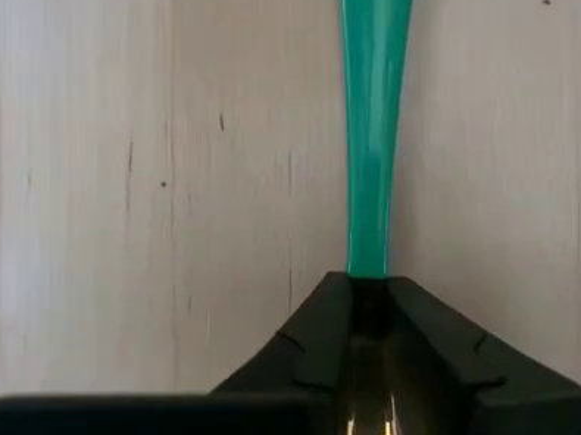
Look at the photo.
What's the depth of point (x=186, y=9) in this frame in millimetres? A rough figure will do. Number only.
112
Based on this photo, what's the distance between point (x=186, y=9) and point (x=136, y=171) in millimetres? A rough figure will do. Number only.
39
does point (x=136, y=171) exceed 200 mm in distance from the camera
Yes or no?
No
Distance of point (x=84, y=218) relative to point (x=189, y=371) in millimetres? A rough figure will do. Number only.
44
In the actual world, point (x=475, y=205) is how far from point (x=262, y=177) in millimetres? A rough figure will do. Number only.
47
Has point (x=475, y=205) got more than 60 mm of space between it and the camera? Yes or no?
Yes
